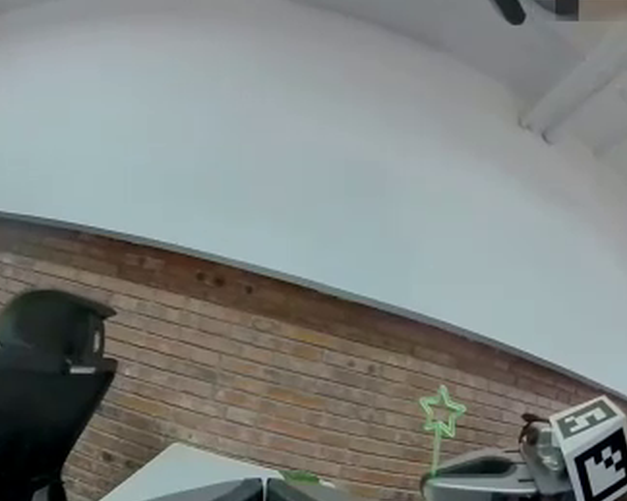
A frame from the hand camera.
When you look at this photo, can you tell me which of the two, point [463, 327] or point [465, 95], is positioned farther away from the camera that took it?
=> point [465, 95]
how far away is point [413, 412] from point [409, 345]
Give it in metres.
=> 0.275m
Tell me which of point [413, 412] and point [420, 138] is more distant from the lens.
=> point [420, 138]
